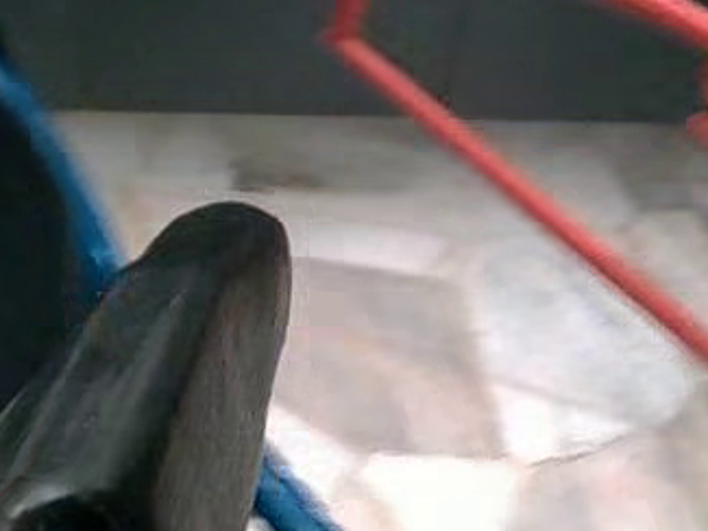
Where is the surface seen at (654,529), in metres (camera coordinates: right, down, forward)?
(0.327, 0.288, 0.942)

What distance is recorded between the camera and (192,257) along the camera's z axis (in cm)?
7.8

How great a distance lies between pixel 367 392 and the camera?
1.022 meters

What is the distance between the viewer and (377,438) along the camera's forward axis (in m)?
0.986

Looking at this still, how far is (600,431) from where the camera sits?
3.335ft

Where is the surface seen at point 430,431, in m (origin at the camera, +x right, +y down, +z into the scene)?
(0.086, 0.188, 0.996)

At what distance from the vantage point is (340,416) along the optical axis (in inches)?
39.28

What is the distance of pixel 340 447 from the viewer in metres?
0.974

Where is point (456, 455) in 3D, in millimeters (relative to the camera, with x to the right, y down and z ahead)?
(114, 212, 981)

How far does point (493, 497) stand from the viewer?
3.122ft

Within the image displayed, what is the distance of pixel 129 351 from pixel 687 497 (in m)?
1.017

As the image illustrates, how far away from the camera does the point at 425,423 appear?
1.003m

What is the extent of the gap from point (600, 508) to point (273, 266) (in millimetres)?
943

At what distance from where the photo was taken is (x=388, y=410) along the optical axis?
100.9 cm
